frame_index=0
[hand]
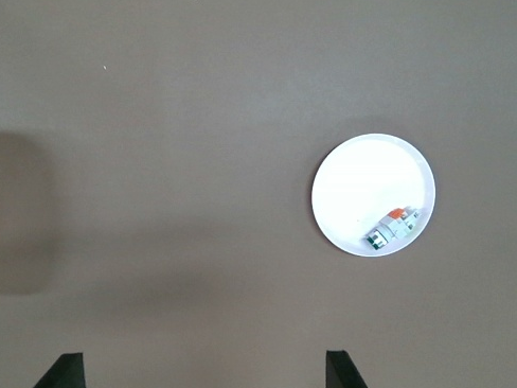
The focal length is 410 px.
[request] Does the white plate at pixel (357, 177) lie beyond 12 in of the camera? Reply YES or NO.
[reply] YES.
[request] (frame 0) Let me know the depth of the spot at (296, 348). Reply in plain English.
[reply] The estimated depth of the spot at (296, 348) from the camera is 25.9 in.
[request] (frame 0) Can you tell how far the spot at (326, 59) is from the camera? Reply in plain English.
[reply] The camera is separated from the spot at (326, 59) by 24.3 in.
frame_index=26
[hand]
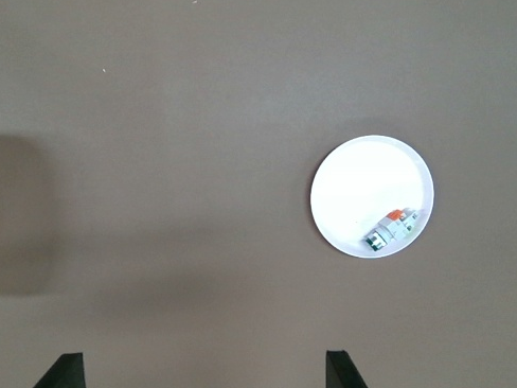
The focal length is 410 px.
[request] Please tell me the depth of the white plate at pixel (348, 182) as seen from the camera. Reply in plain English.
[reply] The white plate at pixel (348, 182) lies at roughly 25.0 in from the camera.
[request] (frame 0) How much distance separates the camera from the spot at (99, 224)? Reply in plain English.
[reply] Looking through the camera, the spot at (99, 224) is about 24.6 in away.
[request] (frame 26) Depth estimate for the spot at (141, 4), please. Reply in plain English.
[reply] The depth of the spot at (141, 4) is 23.6 in.
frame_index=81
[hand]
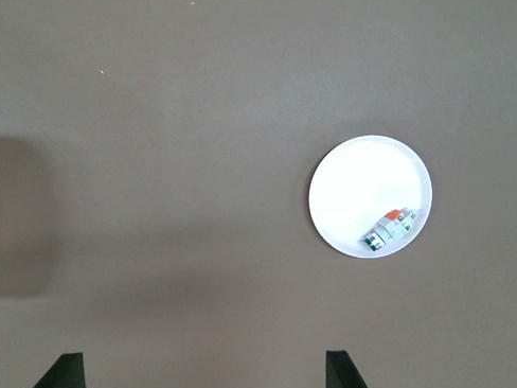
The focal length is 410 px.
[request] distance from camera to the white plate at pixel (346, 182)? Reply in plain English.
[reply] Measured from the camera, the white plate at pixel (346, 182) is 25.0 in away.
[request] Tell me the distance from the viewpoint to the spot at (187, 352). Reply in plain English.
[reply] In this image, the depth of the spot at (187, 352) is roughly 25.6 in.
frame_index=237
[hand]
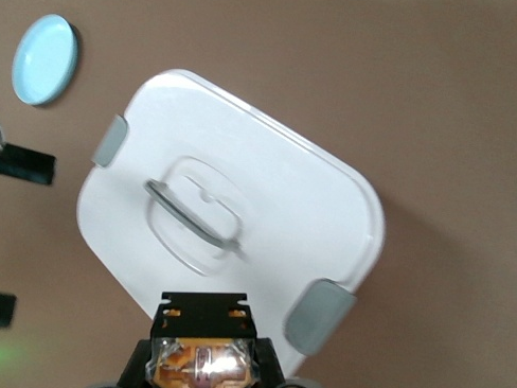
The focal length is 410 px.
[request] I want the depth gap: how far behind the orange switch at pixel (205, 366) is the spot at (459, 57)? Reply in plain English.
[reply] Relative to the camera, the spot at (459, 57) is deeper than the orange switch at pixel (205, 366) by 14.2 in.
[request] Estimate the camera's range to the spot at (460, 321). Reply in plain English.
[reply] The estimated depth of the spot at (460, 321) from the camera is 17.1 in.
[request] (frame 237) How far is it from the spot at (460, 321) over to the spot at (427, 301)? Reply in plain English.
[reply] The segment joining the spot at (460, 321) and the spot at (427, 301) has a length of 1.4 in.
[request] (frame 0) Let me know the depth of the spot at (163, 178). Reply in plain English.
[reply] The spot at (163, 178) lies at roughly 24.5 in from the camera.
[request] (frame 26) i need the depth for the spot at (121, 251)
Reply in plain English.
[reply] Judging by eye, the spot at (121, 251) is 24.8 in from the camera.
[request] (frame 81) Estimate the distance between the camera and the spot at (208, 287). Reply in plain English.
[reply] The camera sees the spot at (208, 287) at a depth of 25.3 in.
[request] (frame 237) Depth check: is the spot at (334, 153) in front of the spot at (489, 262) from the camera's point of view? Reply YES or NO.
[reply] NO.
